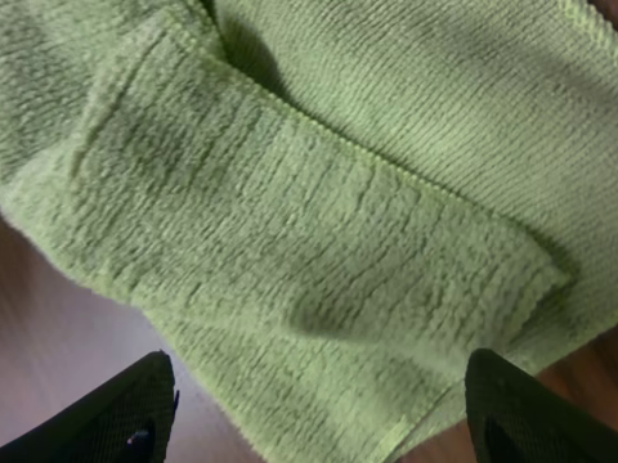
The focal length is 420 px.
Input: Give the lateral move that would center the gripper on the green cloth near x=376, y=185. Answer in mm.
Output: Right 18 mm.
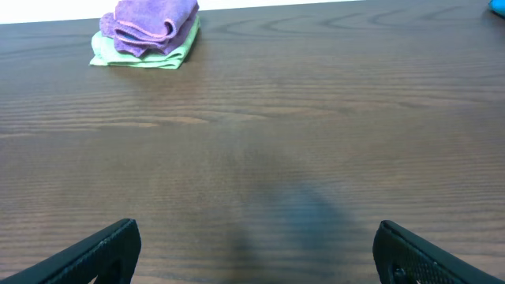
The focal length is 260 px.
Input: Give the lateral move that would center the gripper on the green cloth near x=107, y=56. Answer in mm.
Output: Left 229 mm.
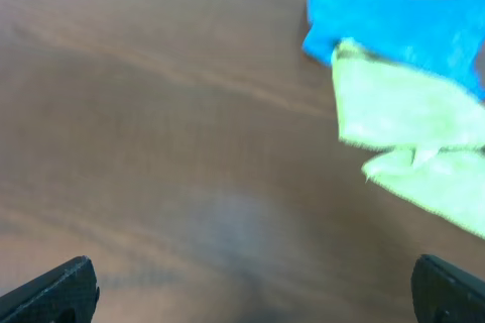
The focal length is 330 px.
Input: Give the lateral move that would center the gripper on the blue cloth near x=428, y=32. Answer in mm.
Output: Right 186 mm.
